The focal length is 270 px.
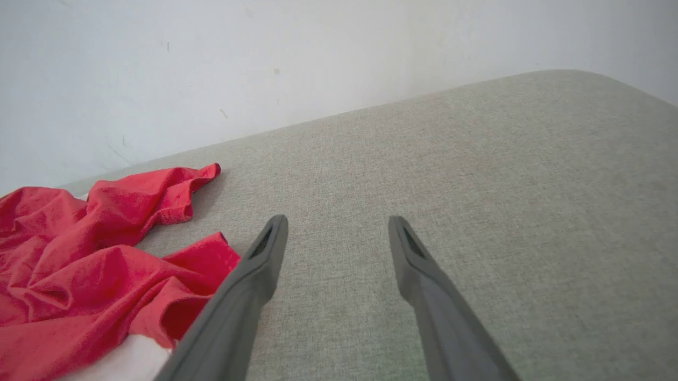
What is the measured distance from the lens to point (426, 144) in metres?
0.249

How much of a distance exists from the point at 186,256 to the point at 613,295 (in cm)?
24.5

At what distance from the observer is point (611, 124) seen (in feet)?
0.722

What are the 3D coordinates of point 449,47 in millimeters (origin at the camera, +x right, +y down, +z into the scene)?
(183, -237, 433)

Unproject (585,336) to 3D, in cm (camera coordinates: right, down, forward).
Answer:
(11.1, 6.6, 11.5)

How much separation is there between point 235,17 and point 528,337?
498 millimetres

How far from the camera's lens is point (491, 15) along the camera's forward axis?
1.316 feet

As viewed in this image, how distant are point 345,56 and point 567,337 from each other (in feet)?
1.459

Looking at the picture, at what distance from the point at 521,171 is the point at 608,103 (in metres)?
0.151

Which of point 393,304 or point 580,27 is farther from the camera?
point 580,27

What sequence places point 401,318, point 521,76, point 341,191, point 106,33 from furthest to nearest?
point 106,33
point 521,76
point 341,191
point 401,318

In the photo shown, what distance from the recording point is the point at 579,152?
201 millimetres

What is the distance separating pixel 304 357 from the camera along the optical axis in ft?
0.447

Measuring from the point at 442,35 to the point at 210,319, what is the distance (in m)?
0.494

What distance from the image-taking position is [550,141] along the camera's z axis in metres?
0.217

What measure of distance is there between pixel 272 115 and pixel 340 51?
0.170 meters

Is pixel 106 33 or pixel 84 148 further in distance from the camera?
pixel 84 148

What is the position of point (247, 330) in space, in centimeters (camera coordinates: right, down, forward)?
(-2.4, 3.7, 6.9)

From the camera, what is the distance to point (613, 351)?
108 millimetres

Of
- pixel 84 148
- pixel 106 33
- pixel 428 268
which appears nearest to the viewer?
pixel 428 268

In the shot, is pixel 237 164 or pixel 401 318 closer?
pixel 401 318

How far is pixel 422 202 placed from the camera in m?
0.194

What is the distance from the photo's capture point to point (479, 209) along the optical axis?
0.179 m
